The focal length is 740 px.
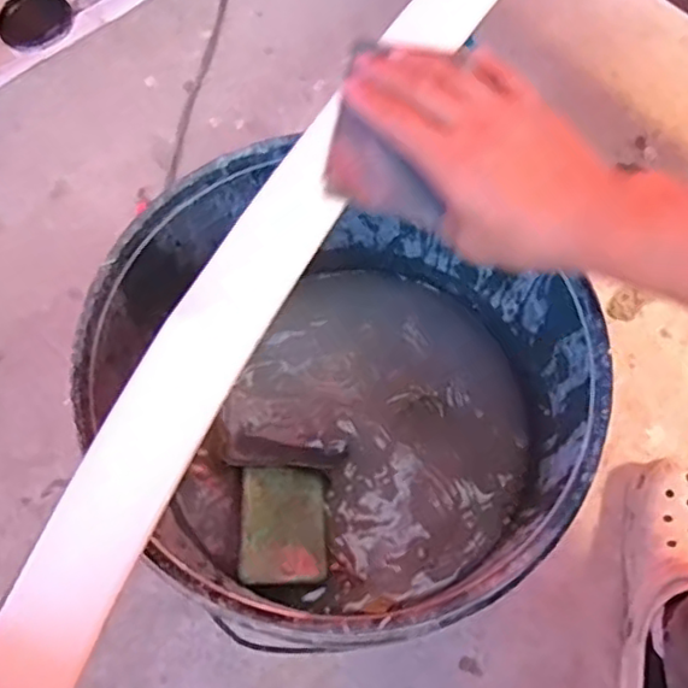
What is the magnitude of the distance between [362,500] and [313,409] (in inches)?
3.15

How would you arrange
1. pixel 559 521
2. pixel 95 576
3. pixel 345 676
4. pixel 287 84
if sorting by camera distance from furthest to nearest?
1. pixel 287 84
2. pixel 345 676
3. pixel 559 521
4. pixel 95 576

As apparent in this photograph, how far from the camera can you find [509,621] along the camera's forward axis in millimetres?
663

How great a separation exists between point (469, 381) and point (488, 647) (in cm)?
24.7

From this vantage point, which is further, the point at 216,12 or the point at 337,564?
the point at 216,12

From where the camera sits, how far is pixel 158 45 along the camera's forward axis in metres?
0.922

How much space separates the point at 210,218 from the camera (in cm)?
50.3

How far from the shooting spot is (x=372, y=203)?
40.4cm

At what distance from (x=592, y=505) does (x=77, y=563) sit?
1.667 feet

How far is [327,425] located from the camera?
0.566 meters

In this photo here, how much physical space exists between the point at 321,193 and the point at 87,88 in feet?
2.046

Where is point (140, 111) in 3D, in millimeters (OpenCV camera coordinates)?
(-244, -278, 881)

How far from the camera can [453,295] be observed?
1.957 ft

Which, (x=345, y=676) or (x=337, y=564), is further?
(x=345, y=676)

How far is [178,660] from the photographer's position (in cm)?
65.1

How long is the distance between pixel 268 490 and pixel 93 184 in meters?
0.476

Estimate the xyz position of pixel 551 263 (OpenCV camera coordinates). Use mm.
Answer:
(107, -41, 378)

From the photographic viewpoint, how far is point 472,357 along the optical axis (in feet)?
1.944

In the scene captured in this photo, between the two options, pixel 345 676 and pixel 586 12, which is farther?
pixel 586 12

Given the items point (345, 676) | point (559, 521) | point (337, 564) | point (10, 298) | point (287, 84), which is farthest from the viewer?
point (287, 84)

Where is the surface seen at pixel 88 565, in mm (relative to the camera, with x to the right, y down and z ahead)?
(-117, 101, 340)

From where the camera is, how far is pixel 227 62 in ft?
2.982

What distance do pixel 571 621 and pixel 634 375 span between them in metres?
0.246
